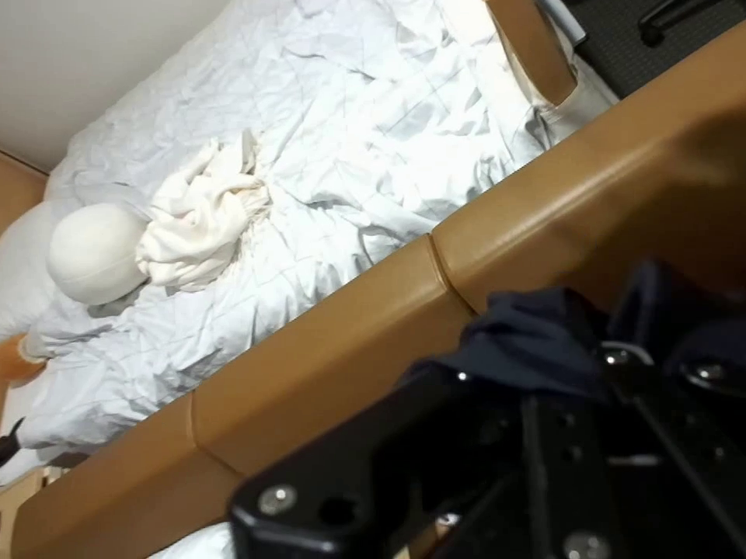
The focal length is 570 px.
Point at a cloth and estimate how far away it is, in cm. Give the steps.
Pixel: (207, 203)
Endpoints: (155, 284), (253, 137)
Span in the image = sqrt((253 - 155)^2 + (284 - 137)^2) = 177 px
Real span: about 52.7 cm
Distance from the camera = focal length * real span / span in the image = 570 * 52.7 / 177 = 169.7 cm
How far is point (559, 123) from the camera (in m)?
1.119
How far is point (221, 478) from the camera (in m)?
1.149
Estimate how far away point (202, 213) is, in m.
1.597
